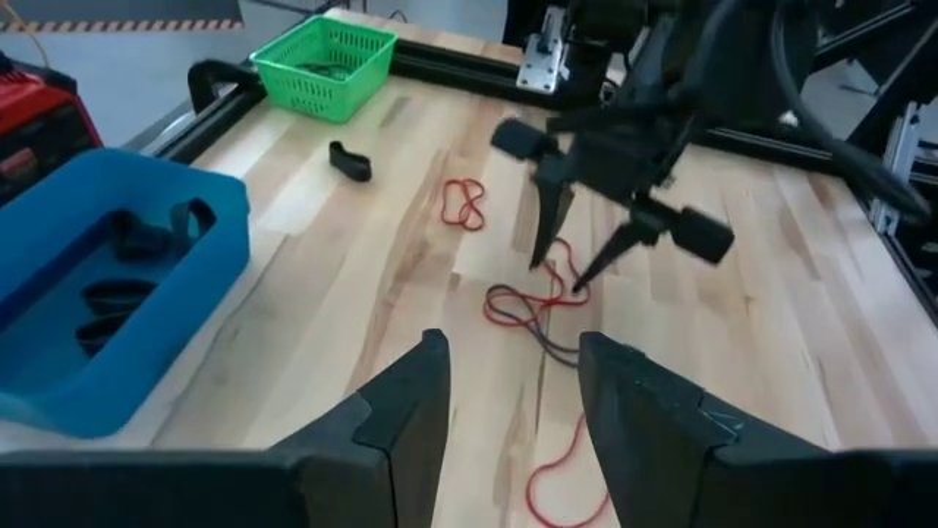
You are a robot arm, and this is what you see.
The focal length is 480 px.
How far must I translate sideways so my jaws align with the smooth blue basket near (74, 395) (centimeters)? 21.0 to the left
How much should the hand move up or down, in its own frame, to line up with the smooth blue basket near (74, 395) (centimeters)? 8.4 down
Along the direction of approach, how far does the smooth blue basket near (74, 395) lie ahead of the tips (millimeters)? 101
